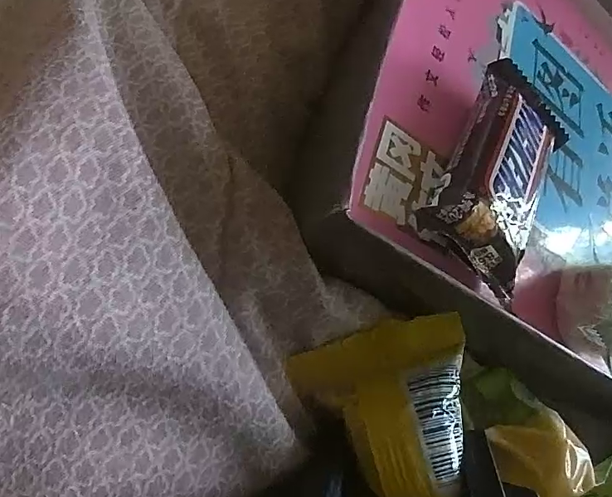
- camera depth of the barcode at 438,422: 4 inches.
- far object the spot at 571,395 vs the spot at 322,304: The spot at 571,395.
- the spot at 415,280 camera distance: 4 inches.
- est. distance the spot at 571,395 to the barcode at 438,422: 3 inches.
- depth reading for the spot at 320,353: 4 inches.
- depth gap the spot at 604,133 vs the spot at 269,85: 4 inches.
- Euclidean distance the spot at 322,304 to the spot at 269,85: 2 inches.
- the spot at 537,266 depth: 6 inches.
